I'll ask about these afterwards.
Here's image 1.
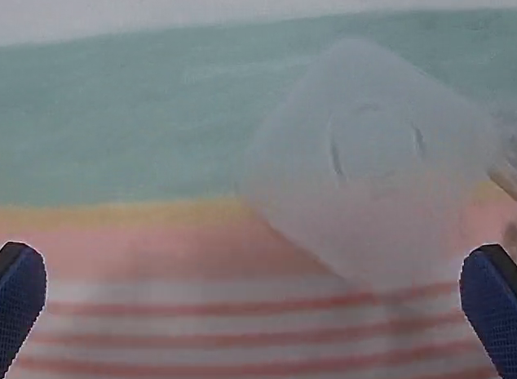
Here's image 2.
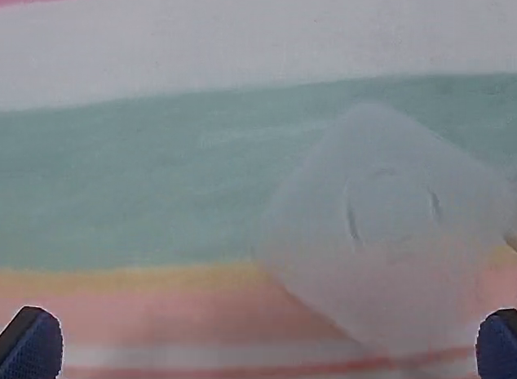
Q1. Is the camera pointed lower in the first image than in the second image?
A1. yes

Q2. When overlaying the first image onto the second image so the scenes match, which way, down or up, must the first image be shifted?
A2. down

